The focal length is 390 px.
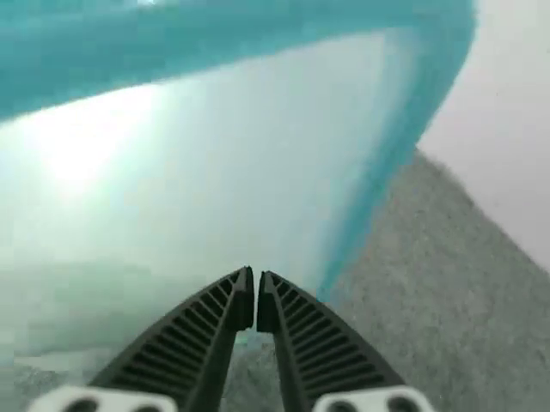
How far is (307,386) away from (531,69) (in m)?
0.395

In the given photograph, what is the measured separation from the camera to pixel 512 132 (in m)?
0.395

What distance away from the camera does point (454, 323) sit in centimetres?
35.7

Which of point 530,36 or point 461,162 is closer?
point 530,36

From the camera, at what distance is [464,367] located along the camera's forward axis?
1.103 feet

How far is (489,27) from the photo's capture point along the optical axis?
371 millimetres

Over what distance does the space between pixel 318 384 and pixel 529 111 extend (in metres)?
0.396

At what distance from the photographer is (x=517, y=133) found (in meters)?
0.392

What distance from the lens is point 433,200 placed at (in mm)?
436

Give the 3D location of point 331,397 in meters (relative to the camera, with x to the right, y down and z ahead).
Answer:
(0.010, 0.039, 0.079)

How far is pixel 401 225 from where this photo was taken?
40.2cm

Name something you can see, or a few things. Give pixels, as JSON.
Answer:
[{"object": "clear pouch", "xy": [216, 172]}]

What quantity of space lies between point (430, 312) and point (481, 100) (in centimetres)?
22.4

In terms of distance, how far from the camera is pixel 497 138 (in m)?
0.408

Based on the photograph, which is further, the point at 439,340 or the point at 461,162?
the point at 461,162

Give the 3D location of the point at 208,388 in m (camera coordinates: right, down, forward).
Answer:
(-0.017, 0.042, 0.090)

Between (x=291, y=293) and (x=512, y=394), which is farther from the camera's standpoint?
(x=512, y=394)

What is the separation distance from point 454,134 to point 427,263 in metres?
0.156
